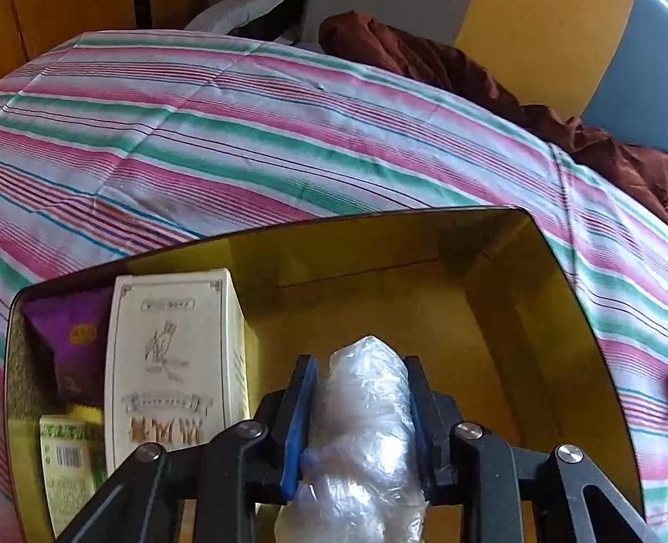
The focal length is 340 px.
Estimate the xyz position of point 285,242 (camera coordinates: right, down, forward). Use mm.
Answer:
(-21, -13, 149)

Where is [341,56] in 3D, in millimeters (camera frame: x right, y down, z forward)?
(5, -251, 341)

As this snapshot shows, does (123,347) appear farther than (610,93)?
No

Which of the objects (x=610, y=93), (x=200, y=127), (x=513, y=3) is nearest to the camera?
(x=200, y=127)

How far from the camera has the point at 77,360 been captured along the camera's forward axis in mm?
110

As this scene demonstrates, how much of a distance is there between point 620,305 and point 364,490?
27.3cm

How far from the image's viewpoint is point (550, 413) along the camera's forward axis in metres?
0.159

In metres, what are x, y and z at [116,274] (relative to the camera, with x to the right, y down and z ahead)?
(-0.094, 0.001, 0.125)

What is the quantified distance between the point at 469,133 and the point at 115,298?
0.298 metres

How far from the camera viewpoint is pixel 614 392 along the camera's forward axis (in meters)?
0.116

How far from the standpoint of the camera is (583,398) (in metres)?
0.136

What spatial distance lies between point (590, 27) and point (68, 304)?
3.229ft

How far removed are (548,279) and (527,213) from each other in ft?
0.123

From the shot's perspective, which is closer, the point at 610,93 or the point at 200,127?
the point at 200,127

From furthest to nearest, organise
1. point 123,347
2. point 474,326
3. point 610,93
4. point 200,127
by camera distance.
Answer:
point 610,93
point 200,127
point 474,326
point 123,347

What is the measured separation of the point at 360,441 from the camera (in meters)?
0.079

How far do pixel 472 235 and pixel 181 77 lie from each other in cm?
30.3

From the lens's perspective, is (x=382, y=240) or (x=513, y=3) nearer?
(x=382, y=240)

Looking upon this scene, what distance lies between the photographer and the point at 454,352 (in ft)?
0.576

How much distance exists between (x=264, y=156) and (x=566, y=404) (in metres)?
0.252

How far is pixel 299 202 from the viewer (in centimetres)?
21.2

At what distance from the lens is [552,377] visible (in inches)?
6.23

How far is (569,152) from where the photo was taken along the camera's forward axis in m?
0.309
